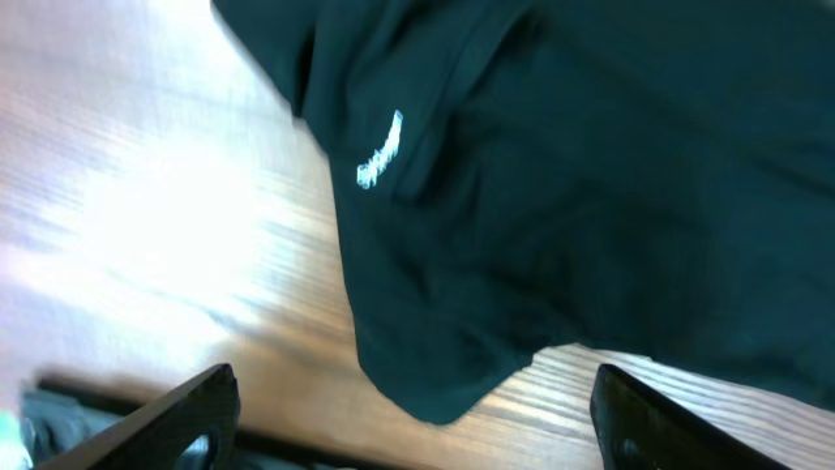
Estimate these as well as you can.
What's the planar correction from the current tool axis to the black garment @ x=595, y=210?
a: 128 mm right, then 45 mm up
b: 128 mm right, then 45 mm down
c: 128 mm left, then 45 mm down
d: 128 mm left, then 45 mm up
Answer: b
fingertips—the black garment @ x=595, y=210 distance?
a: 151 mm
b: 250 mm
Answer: b
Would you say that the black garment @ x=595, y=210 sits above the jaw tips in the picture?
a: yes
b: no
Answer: a
